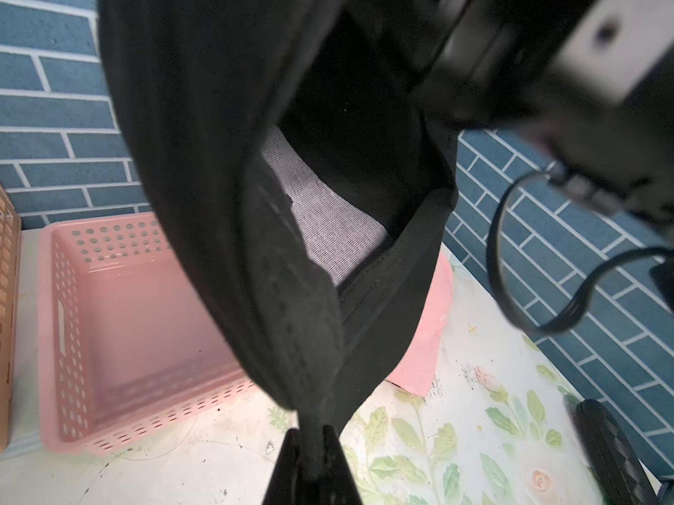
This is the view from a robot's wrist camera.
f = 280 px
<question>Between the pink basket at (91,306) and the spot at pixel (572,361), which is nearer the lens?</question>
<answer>The pink basket at (91,306).</answer>
